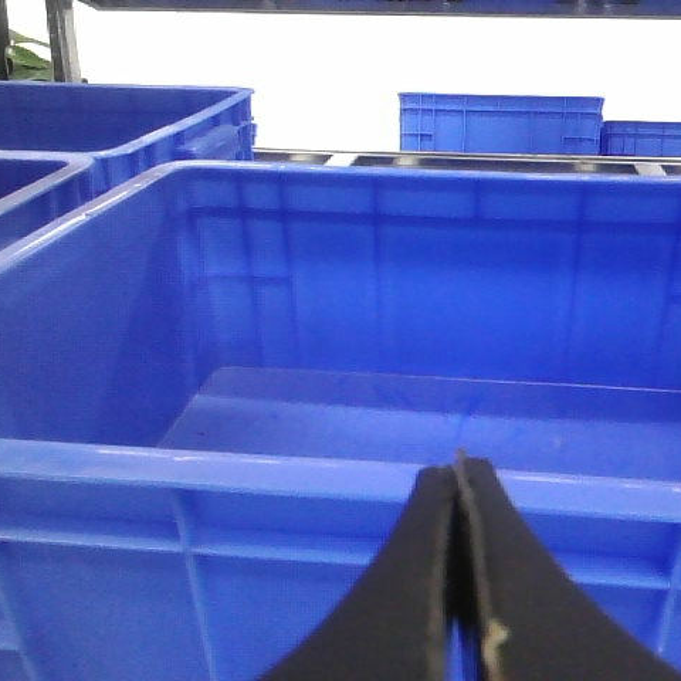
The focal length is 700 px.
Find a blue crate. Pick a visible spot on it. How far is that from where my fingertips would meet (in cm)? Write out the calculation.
Where the fingertips would meet: at (460, 516), depth ≈ 11.7 cm
Blue crate: at (480, 124), depth ≈ 148.3 cm
Forward = object depth - fingertip depth = 148.3 - 11.7 = 136.6 cm
Right of the fingertips ≈ 7.6 cm
Down from the fingertips ≈ -45.6 cm
Distance = √(forward² + right² + down²) = √(136.6² + 7.6² + (-45.6)²) = 144.2 cm
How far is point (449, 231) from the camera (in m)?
0.478
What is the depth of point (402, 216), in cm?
47.7
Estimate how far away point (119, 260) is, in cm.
40.7
